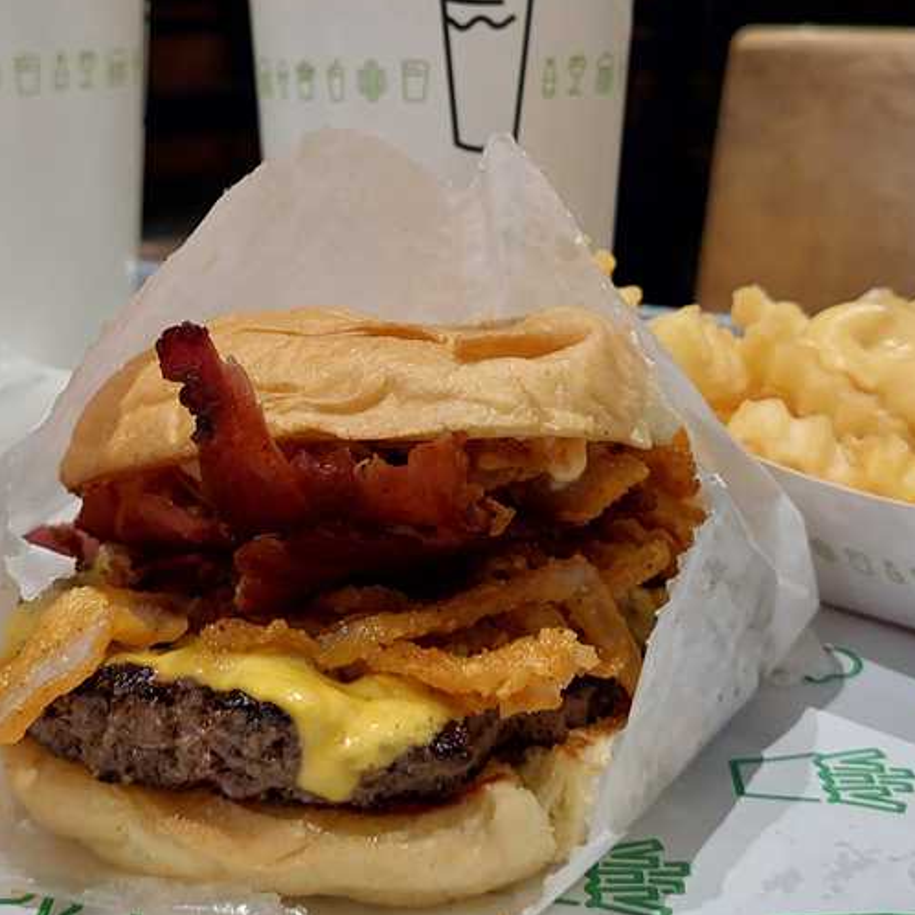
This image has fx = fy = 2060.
Depth to the burger at x=342, y=605, please. In centimeters, please. Tell me briefly. Answer: Depth: 30.8 centimeters.
How much distance separates the camera from the bottom bun at x=329, y=836 (centimeters)? Answer in a sentence. Answer: That's 28.9 centimeters.
Tell me the distance from the camera to the spot at pixel x=125, y=515. In centimeters, please. Tell me briefly. Answer: Approximately 32.4 centimeters.
How much distance separates the camera from the spot at pixel x=203, y=289 (centimeters)? Tell me briefly. Answer: 36.3 centimeters from the camera.
Tell me how far into the scene the spot at pixel x=858, y=261 sits, measured from the camera. In centimeters, please. Answer in a sentence. Answer: It's about 49.8 centimeters away.
How much distance separates the camera from the spot at pixel x=327, y=45 (centimeters)? Tell me briefly. Answer: Approximately 43.5 centimeters.
So how far is the spot at pixel x=203, y=289 from the burger at x=342, y=605 (centimeters)? Tell me briefly. Answer: Approximately 7.6 centimeters.
